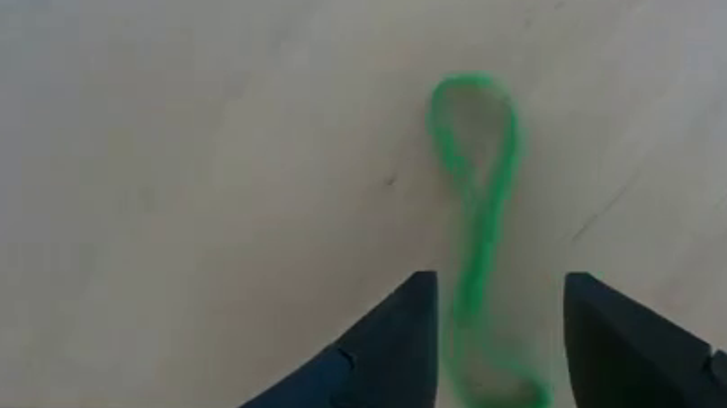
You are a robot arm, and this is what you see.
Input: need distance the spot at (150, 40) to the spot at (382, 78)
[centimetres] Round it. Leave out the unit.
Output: 5
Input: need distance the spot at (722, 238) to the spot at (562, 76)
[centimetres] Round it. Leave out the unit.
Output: 5
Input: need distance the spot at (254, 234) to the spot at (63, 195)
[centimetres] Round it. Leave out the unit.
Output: 4
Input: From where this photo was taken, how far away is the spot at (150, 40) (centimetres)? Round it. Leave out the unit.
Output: 13
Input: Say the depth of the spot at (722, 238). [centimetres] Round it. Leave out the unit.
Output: 12
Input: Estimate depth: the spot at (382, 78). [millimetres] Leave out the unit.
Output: 126
